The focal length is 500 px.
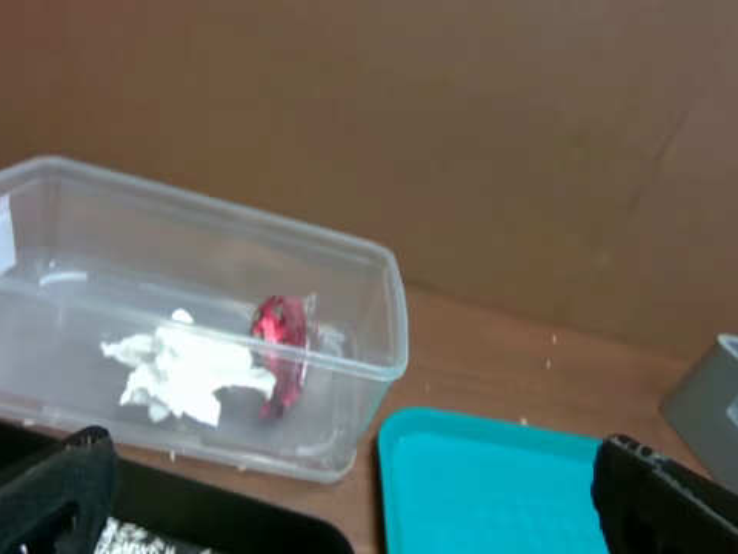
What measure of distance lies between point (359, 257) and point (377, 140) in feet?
0.583

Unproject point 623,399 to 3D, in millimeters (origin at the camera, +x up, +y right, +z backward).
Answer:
(-138, 286, -564)

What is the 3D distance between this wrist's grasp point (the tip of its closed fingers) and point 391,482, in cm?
27.8

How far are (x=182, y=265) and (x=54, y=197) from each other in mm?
119

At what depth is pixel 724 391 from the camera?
51.2 cm

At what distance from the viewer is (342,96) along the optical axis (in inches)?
21.24

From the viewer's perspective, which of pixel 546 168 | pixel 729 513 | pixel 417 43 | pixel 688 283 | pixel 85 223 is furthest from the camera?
pixel 688 283

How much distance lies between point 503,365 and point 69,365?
0.417 metres

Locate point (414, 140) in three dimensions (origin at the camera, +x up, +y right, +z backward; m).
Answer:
(0.152, 0.050, -0.562)

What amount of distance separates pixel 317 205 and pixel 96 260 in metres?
0.250

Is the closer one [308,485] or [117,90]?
[308,485]

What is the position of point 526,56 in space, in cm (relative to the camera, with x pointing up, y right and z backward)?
(22.9, 16.3, -52.0)

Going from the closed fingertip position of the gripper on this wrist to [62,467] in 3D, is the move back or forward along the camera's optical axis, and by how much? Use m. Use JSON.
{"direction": "back", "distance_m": 0.018}

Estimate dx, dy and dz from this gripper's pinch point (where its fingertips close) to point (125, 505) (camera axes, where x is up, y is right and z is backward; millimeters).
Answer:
(-94, -133, -179)

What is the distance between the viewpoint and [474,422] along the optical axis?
1.383 ft

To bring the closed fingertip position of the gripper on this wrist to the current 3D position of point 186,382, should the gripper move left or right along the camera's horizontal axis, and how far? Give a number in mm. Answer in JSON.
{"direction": "left", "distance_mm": 111}

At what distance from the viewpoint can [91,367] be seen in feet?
0.999

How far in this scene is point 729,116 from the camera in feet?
1.799

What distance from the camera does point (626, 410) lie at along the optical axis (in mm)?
547

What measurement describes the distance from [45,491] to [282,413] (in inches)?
10.04

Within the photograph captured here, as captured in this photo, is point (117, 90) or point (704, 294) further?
point (704, 294)

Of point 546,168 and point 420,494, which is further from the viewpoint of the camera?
point 546,168

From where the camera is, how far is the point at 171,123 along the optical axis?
55.5 centimetres

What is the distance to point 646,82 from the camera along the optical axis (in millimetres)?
532

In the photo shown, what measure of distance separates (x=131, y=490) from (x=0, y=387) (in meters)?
0.126

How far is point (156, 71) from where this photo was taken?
52.9 cm

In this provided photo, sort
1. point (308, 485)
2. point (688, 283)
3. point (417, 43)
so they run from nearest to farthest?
point (308, 485) → point (417, 43) → point (688, 283)
